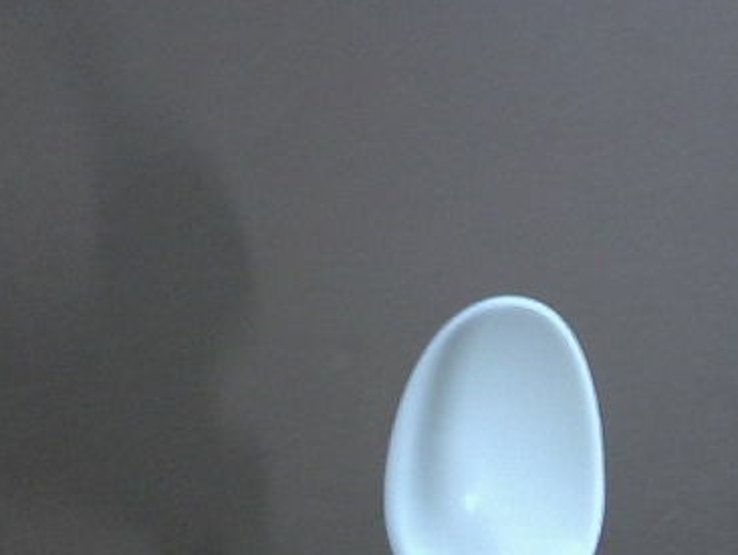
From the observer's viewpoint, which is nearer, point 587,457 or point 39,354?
point 587,457

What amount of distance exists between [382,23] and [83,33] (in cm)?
7.1

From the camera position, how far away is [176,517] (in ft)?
0.755

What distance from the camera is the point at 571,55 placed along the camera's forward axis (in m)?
0.232

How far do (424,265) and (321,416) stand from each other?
0.044m

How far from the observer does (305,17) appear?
0.227 m

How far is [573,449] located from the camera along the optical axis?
15.4 cm

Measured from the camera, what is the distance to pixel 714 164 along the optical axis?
0.773ft

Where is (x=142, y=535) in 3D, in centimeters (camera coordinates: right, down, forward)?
(-5.4, 6.2, 23.0)

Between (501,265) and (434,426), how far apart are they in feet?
0.279

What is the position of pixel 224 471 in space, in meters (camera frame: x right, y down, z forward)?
(-0.034, 0.046, 0.230)

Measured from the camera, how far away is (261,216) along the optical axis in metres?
0.228

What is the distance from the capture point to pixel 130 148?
0.228 metres

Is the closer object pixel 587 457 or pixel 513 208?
pixel 587 457

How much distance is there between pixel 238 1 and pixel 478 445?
0.422 feet

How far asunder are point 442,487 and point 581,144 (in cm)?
11.4

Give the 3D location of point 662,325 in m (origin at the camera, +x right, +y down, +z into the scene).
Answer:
(0.075, 0.012, 0.235)

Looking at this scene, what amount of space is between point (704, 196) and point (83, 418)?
16.3 centimetres

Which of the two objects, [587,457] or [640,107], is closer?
[587,457]

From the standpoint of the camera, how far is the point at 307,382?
0.229 metres

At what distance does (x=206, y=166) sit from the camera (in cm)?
22.8
